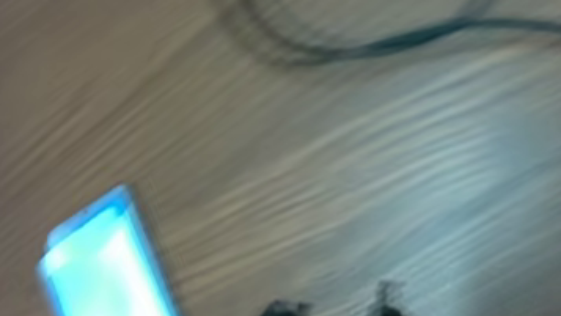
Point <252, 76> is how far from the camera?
~33.7 centimetres

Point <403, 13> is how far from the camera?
~30.3 centimetres

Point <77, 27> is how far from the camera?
~40.4 centimetres

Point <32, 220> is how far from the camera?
~38.9 centimetres

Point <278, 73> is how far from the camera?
~33.0 centimetres

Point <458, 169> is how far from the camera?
~27.6 centimetres

